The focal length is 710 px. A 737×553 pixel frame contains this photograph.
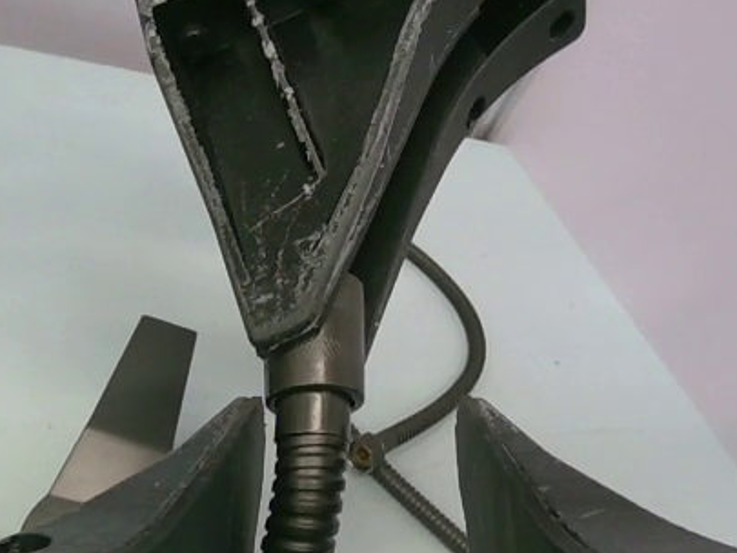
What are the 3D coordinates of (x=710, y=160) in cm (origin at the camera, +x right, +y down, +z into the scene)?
(32.0, -10.7, 67.4)

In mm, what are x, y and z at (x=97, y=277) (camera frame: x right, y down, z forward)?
(-182, 1, 476)

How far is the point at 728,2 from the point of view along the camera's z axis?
2.192ft

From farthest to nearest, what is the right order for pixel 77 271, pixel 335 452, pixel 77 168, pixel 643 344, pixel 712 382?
pixel 643 344 > pixel 712 382 > pixel 77 168 > pixel 77 271 > pixel 335 452

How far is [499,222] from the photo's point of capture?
0.766m

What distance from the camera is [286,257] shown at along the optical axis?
0.144m

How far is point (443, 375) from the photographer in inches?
21.57

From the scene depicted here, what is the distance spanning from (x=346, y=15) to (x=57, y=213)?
401mm

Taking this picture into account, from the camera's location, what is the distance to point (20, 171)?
52.1 centimetres

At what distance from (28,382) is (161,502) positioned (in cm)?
35.2

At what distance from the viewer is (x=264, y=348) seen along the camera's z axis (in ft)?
0.454

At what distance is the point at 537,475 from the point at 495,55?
0.385ft

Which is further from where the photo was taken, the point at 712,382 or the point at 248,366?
the point at 712,382

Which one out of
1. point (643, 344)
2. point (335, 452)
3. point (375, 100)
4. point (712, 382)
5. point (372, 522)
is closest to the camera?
point (335, 452)

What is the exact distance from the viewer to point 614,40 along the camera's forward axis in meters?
0.782

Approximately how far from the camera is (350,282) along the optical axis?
14.8 centimetres

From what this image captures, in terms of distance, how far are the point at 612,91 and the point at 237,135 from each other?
0.706 meters

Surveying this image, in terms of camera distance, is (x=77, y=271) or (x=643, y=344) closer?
(x=77, y=271)

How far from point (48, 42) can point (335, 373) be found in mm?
666

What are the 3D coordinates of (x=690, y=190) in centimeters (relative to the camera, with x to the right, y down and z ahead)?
(30.9, -8.2, 69.1)

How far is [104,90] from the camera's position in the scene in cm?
64.3

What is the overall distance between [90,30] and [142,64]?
58 mm

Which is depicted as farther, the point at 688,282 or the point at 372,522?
the point at 688,282
